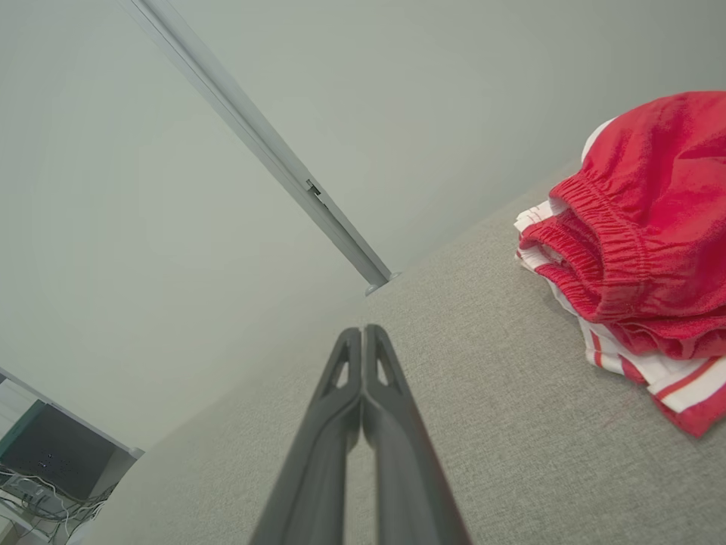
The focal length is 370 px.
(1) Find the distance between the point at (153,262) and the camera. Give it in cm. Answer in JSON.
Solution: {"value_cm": 84.2}
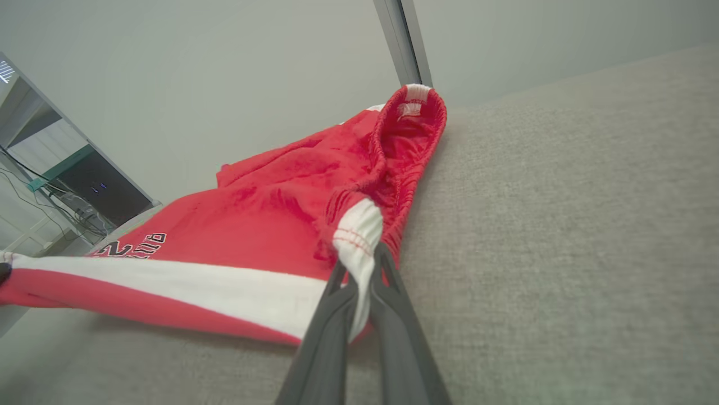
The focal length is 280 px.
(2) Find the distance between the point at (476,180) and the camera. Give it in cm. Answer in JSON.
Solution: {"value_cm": 16.4}
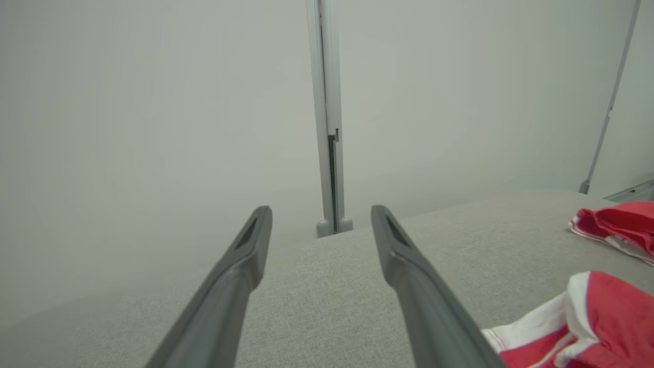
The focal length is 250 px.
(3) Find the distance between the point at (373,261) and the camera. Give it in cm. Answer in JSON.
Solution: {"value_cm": 34.6}
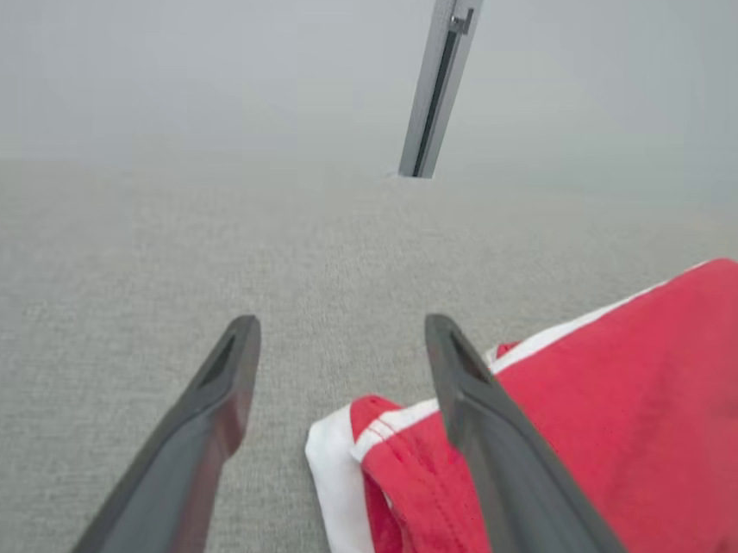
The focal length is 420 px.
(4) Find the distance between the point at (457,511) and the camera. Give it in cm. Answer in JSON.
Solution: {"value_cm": 13.5}
